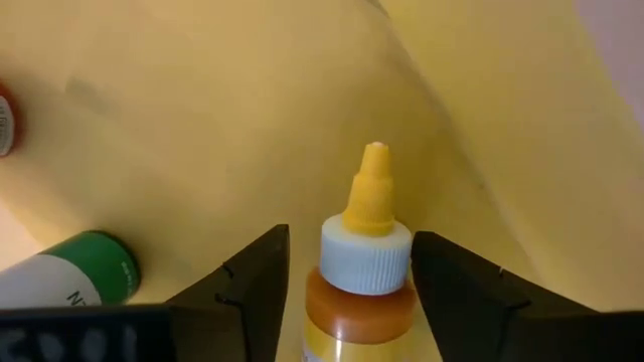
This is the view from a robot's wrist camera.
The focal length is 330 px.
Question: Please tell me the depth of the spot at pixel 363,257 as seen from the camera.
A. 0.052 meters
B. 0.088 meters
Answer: B

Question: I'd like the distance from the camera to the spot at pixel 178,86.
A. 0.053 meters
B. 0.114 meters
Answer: B

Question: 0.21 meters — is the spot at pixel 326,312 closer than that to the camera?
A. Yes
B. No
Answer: A

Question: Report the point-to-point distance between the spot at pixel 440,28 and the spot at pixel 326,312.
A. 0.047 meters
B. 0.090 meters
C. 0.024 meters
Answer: B

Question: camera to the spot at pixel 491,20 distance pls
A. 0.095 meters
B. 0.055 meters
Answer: A

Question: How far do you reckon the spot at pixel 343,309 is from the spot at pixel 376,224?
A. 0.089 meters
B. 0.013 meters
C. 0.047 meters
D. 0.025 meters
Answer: D

